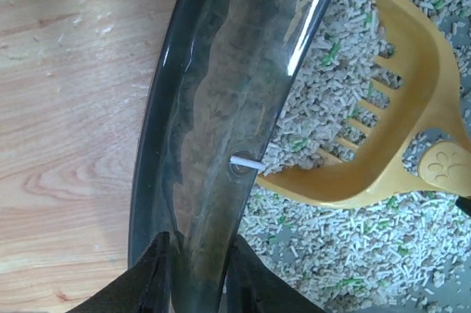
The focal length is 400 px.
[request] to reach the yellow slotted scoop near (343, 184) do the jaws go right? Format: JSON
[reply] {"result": true}
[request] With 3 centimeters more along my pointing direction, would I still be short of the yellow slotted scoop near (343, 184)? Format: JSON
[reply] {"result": true}
